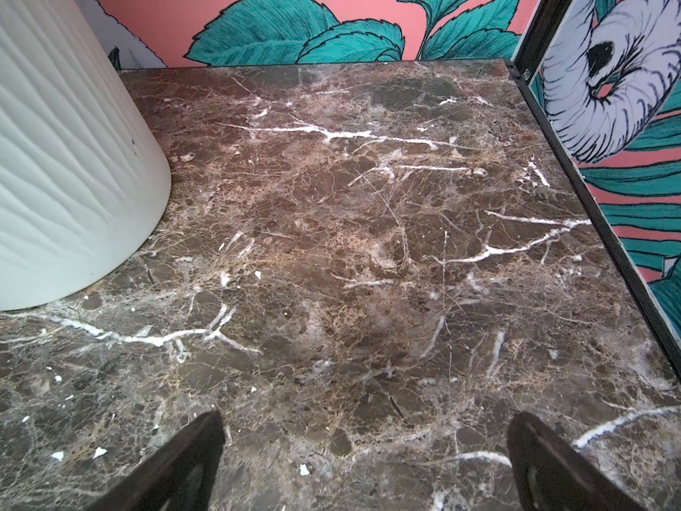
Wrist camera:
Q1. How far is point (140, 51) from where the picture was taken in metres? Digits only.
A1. 0.462

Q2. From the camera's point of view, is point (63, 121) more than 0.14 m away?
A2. Yes.

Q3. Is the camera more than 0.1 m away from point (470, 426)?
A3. Yes.

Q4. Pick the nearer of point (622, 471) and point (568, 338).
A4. point (622, 471)

